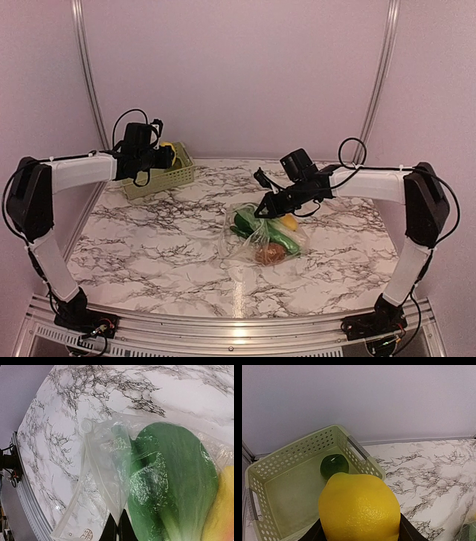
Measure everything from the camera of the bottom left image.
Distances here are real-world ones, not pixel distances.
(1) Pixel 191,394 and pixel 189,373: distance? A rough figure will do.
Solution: 0.05 m
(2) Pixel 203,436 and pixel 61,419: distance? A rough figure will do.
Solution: 0.32 m
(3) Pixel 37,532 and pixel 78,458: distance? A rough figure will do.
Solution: 0.33 m
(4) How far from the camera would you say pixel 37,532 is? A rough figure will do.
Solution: 0.32 m
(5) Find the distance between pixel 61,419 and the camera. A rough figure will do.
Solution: 0.31 m
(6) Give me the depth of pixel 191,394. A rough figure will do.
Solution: 0.17 m
